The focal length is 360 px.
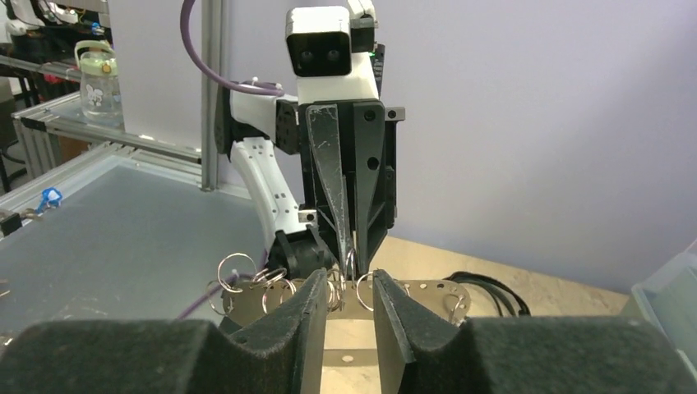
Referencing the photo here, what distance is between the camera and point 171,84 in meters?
0.84

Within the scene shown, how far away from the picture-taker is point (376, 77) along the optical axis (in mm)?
313

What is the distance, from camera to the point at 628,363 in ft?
0.10

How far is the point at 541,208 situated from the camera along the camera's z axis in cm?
75.1

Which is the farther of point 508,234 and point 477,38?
point 508,234

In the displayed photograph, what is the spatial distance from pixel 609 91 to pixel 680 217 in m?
0.34

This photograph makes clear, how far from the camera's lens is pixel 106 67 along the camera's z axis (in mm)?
951

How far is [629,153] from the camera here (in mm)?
674

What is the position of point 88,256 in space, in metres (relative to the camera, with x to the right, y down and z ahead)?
(-0.428, 0.088, 0.566)

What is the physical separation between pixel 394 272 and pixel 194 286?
0.36m

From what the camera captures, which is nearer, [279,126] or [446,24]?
[279,126]

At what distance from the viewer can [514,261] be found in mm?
820

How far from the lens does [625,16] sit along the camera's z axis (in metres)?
0.56

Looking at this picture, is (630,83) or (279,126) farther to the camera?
(630,83)

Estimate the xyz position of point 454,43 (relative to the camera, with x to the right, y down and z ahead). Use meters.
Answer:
(0.170, -0.274, 0.612)

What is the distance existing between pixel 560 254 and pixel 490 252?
15.5 centimetres

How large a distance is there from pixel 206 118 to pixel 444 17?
48.7cm
